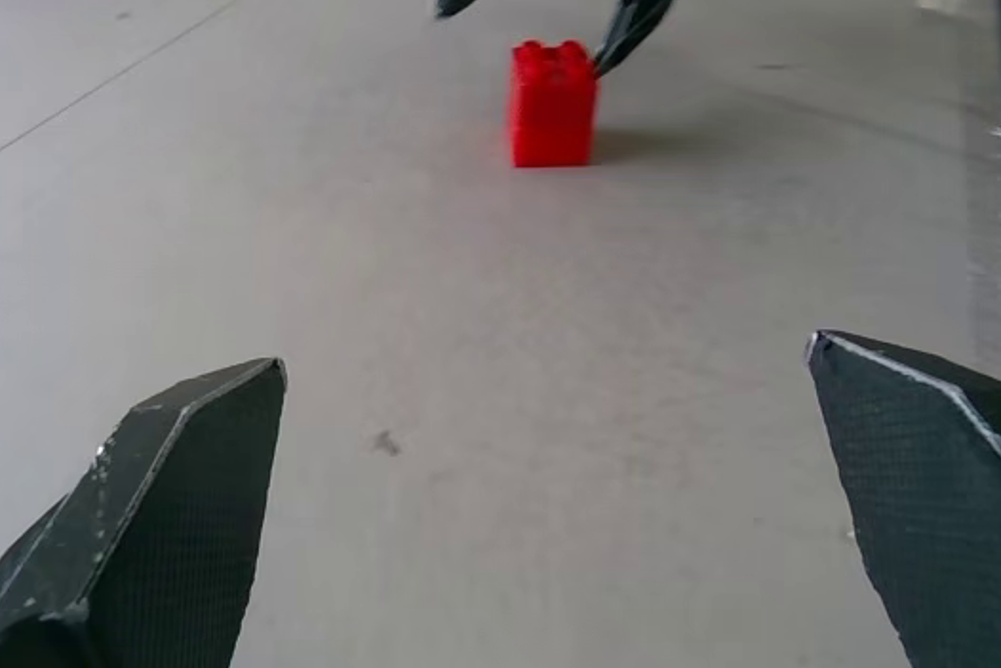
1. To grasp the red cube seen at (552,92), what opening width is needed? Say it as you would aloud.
thirty-two millimetres
